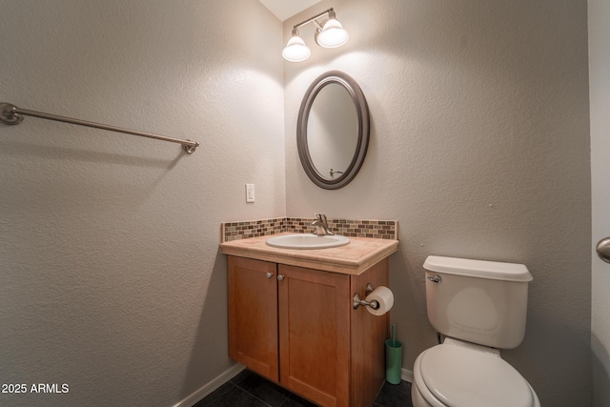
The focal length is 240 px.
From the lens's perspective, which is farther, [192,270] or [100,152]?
[192,270]

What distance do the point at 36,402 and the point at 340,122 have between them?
183 cm

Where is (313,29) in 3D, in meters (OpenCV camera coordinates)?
(0.06, -1.23, 1.71)

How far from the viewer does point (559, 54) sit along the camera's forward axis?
1.06 metres

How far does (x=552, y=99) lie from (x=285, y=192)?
1.52 m

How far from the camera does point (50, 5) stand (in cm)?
85

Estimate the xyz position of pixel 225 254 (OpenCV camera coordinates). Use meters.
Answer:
(-0.47, 0.30, 1.42)

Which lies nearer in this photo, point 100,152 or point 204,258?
point 100,152

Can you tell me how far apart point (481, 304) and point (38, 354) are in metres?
1.69

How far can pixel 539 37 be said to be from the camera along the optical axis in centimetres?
109

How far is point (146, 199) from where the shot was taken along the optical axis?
109 centimetres

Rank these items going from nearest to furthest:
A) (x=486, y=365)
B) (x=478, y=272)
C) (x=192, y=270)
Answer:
(x=486, y=365) < (x=478, y=272) < (x=192, y=270)

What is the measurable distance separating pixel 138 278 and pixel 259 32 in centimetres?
167

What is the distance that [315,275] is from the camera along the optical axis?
108 cm

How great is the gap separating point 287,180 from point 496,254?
52.2 inches

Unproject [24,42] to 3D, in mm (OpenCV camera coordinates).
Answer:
(-922, -529, 797)

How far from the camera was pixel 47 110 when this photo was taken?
840 millimetres

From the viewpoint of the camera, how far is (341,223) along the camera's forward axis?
1.60 meters

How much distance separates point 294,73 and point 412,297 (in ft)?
5.56

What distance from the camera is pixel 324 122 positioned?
1.66 m

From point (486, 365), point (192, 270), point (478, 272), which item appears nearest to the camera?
point (486, 365)

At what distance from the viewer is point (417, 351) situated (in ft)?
4.48
